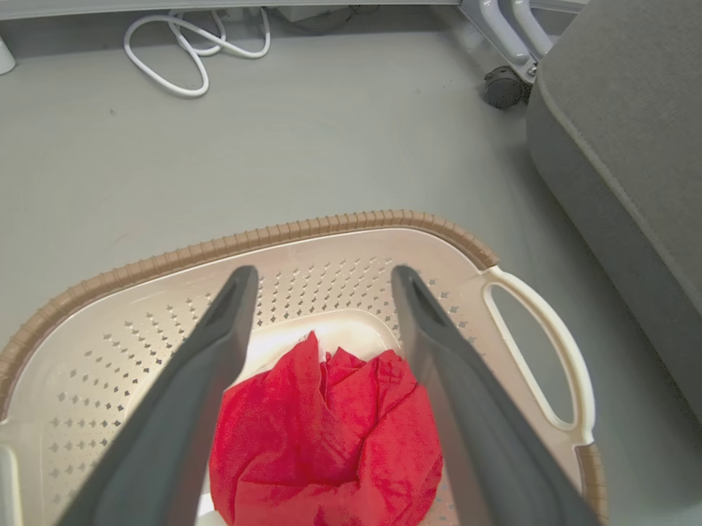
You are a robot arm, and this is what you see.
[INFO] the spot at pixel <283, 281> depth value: 26.4cm.
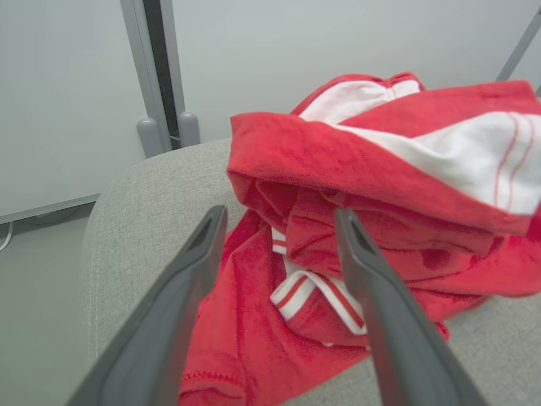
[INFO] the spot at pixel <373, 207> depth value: 11.0cm.
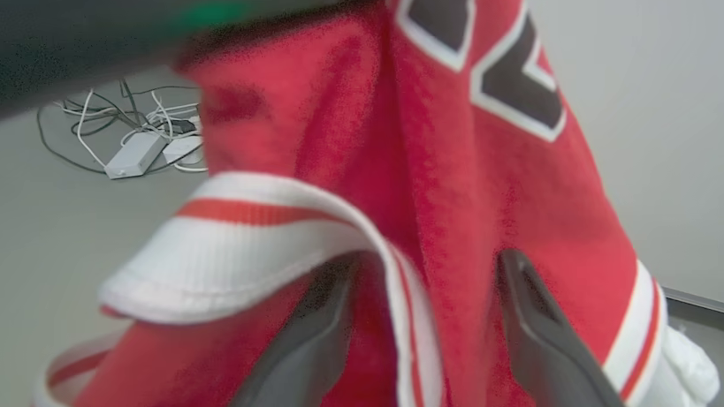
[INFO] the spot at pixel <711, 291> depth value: 56.6cm.
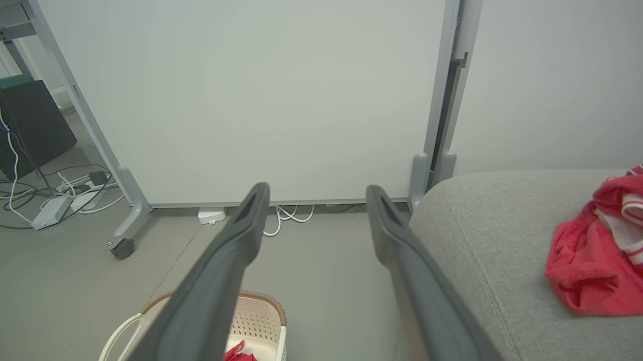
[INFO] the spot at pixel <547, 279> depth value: 23.3cm.
